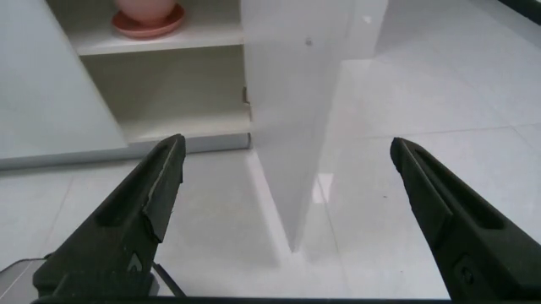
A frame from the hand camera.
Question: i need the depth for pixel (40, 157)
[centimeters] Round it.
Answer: 88 centimeters.

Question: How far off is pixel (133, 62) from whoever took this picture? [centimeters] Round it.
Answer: 102 centimeters.

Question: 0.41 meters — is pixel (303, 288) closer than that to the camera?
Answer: No.

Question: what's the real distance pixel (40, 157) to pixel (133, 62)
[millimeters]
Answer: 445 millimeters.

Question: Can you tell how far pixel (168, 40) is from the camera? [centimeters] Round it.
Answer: 61 centimeters.

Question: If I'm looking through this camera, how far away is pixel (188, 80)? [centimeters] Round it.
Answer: 95 centimeters.

